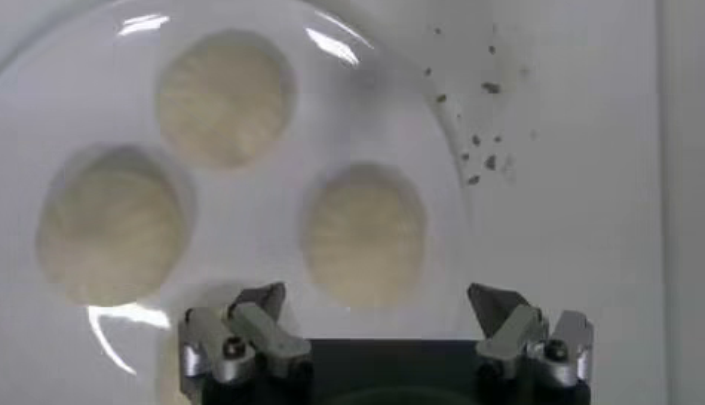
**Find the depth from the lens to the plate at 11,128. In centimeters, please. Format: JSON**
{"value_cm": 28.0}

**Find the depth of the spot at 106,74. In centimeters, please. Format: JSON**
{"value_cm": 29.2}

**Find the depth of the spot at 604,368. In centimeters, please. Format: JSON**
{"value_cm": 38.1}

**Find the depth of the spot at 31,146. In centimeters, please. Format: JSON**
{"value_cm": 28.6}

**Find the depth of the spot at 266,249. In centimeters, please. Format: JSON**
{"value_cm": 32.5}

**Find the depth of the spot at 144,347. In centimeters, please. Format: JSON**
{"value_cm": 31.0}

